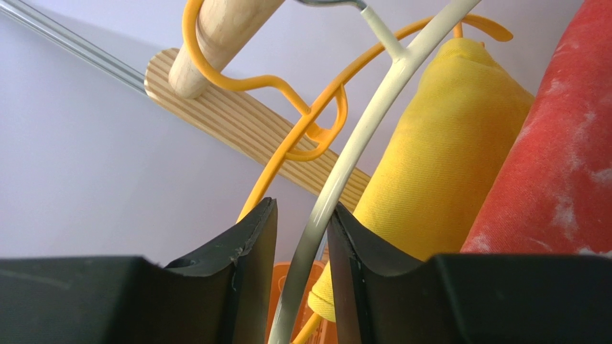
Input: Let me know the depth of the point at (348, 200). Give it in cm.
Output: 33 cm
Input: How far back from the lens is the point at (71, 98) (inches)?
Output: 27 in
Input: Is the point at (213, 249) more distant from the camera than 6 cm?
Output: yes
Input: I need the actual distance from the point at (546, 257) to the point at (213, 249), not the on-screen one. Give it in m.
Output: 0.07 m
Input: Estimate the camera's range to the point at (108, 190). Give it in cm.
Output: 69 cm
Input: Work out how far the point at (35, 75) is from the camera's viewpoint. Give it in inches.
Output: 25 in
